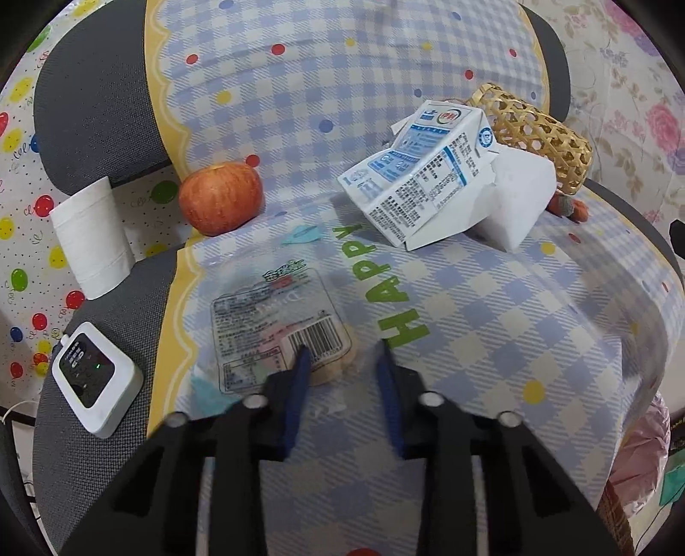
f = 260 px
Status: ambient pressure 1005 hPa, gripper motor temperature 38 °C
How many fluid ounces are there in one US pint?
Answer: 16 US fluid ounces
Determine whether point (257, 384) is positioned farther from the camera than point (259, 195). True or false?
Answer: False
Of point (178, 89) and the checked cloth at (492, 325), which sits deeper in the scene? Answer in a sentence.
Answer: Of point (178, 89) and the checked cloth at (492, 325), the more remote from the camera is point (178, 89).
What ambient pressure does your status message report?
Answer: The reported ambient pressure is 1005 hPa.
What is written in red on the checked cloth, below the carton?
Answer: The lettering on the cloth is green rather than red, and it reads "HAPPY".
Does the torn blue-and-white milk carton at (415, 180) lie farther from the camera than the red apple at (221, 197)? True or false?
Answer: False
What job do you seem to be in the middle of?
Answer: You seem to be reaching your open gripper toward the clear, labelled plastic packet on the cloth, probably to pick it up.
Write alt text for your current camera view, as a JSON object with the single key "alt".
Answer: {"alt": "A robot's open black gripper above a checked cloth holding an apple, a carton, a woven basket and a clear packet with a barcode"}
